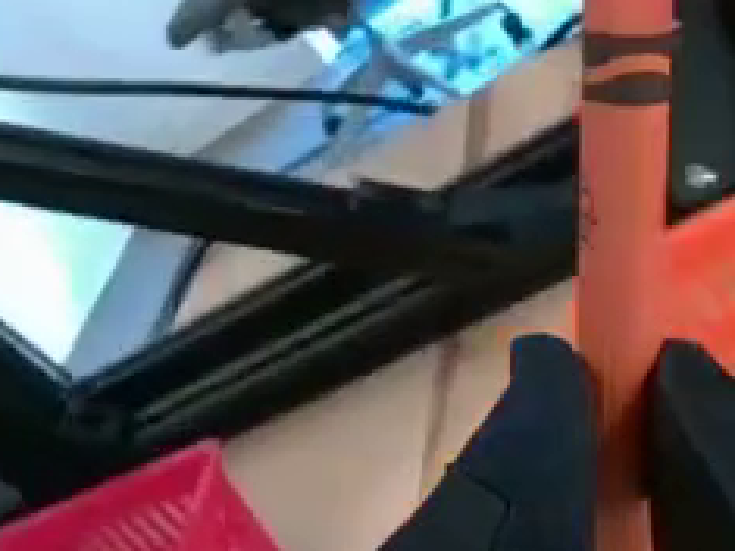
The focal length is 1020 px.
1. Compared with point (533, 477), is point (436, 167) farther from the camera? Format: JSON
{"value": true}
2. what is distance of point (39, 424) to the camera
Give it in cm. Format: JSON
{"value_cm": 45.3}
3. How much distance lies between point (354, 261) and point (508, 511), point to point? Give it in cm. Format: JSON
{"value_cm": 30.0}
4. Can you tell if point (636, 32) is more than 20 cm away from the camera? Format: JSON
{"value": false}
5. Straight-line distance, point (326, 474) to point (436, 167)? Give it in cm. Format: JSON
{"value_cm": 17.9}
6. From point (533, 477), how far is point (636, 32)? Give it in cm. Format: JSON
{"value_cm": 3.8}
